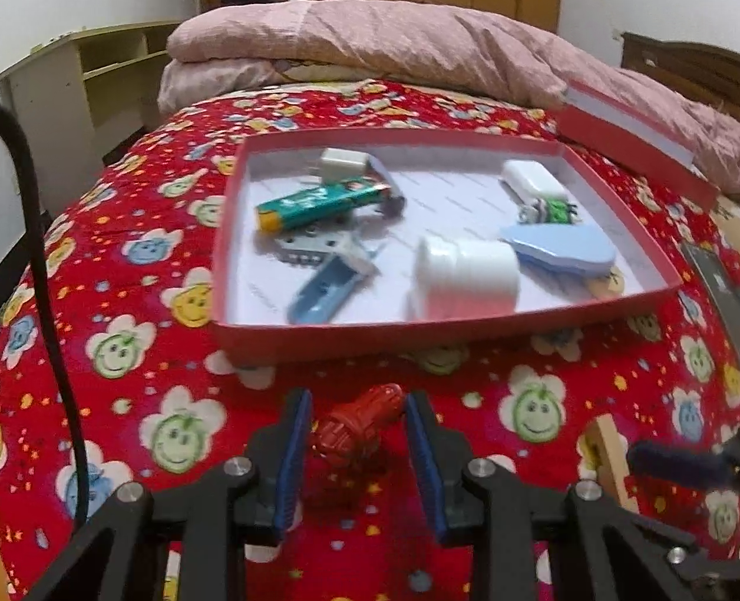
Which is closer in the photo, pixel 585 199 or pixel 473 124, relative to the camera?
pixel 585 199

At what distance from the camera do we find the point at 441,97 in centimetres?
50.4

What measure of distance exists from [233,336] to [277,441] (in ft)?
0.182

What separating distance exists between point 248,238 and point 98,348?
10.8 centimetres

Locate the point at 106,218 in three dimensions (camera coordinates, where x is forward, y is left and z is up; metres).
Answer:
(0.211, 0.195, 0.062)

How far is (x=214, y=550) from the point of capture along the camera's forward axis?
0.050m

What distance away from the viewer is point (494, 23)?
68.1cm

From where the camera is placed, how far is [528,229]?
0.209 meters

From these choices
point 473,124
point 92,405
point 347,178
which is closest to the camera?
point 92,405

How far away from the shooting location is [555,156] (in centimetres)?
28.5

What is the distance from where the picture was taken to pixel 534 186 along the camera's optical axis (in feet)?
0.783

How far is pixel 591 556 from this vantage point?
47 millimetres

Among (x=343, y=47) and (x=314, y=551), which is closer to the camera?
(x=314, y=551)

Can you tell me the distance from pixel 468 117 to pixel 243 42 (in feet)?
1.674

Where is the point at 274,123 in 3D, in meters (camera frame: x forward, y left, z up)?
(0.354, 0.103, 0.195)

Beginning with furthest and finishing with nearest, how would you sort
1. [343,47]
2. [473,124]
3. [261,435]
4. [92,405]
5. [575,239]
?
[343,47] → [473,124] → [575,239] → [92,405] → [261,435]

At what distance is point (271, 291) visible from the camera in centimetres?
18.0

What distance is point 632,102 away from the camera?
59.4cm

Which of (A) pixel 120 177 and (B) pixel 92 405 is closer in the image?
(B) pixel 92 405

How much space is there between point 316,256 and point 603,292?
17.8 centimetres

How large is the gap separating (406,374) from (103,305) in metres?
0.170

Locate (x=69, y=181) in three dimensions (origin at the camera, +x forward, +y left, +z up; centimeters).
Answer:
(93.5, 110.3, 44.9)

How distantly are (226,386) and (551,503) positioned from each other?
13.3cm
